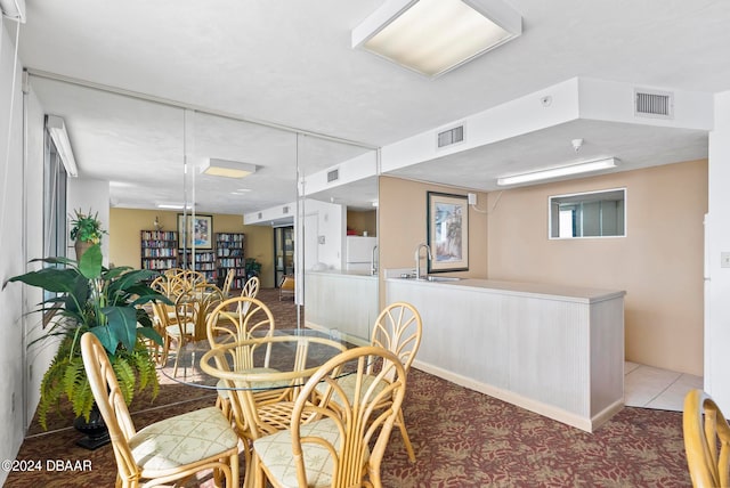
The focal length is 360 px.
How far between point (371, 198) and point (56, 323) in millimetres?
3065

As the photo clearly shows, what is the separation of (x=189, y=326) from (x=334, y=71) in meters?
2.27

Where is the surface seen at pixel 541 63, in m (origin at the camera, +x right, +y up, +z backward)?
(1.11, 1.13, -2.28)

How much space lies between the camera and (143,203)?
9.76 feet

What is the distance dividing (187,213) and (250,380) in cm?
200

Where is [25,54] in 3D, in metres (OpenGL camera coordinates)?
(-2.05, 1.15, -2.20)

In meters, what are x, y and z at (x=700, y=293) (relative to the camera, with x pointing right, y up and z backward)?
(3.34, -0.49, -3.61)

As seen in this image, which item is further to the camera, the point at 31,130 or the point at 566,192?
the point at 566,192

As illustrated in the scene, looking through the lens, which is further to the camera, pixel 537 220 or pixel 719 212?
pixel 537 220

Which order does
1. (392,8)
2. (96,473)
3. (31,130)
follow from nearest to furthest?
1. (392,8)
2. (96,473)
3. (31,130)

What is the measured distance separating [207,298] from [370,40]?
7.78 feet

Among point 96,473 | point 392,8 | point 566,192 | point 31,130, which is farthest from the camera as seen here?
point 566,192

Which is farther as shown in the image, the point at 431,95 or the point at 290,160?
the point at 290,160

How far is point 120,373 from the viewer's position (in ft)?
7.19

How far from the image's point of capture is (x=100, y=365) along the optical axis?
4.79 feet

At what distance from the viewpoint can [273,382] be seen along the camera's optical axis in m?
1.70

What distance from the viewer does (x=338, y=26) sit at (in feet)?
6.40

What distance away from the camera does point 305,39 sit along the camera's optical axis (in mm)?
2055

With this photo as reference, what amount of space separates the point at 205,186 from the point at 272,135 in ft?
2.64

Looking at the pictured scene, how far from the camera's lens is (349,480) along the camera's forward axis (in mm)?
1347

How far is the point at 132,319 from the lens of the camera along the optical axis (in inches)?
84.3

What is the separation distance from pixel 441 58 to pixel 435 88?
0.47m

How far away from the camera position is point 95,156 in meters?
3.01
